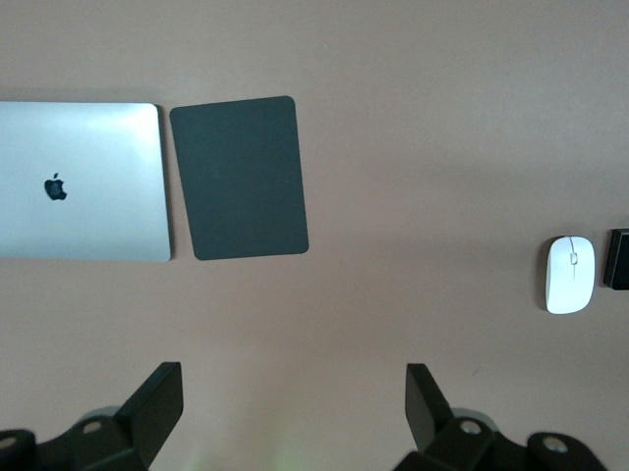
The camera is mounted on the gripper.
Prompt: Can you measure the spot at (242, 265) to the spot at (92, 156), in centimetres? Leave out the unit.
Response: 24.4

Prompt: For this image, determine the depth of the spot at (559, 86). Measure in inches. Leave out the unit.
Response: 18.3

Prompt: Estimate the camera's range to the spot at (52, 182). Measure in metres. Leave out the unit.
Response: 0.514

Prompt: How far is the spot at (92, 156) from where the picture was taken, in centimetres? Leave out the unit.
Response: 50.1

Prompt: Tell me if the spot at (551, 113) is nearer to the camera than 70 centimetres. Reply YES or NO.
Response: YES

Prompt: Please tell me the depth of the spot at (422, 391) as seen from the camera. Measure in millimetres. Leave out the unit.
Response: 128

